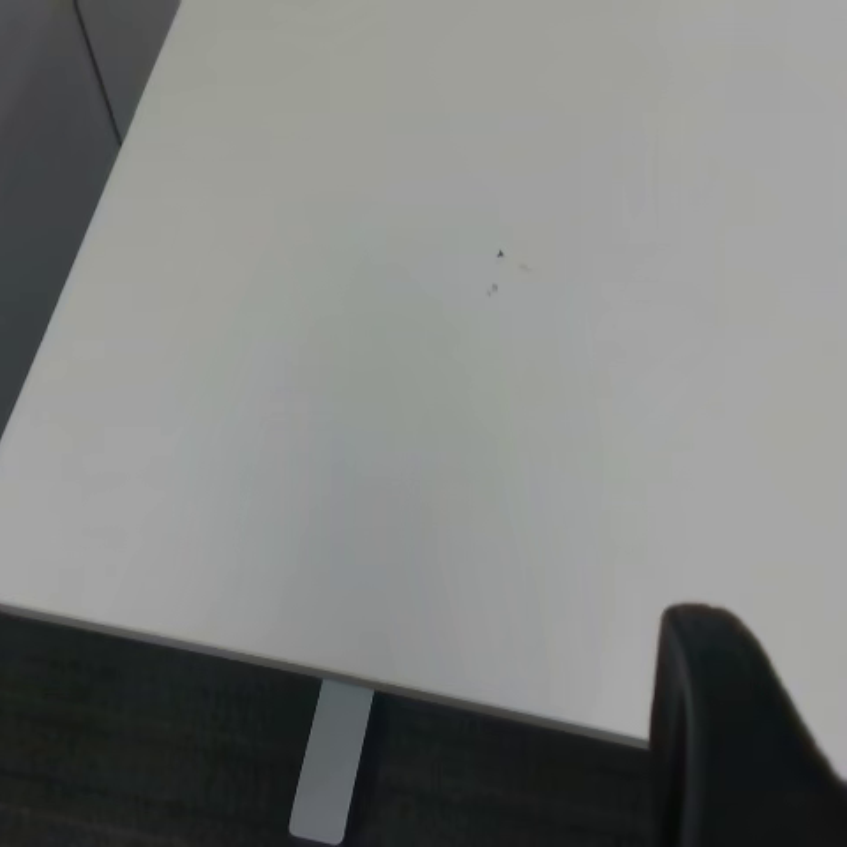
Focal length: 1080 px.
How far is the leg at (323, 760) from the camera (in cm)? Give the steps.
Actual size: about 6.7 cm
Edge pixels: (305, 757), (356, 768)
Size in pixels = sqrt((356 - 305)^2 + (768 - 757)^2) = 52 px
Depth = focal length * actual size / size in pixels = 1080 * 6.7 / 52 = 139.2 cm
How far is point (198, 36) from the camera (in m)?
0.64
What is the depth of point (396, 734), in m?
1.40
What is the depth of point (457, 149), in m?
0.60
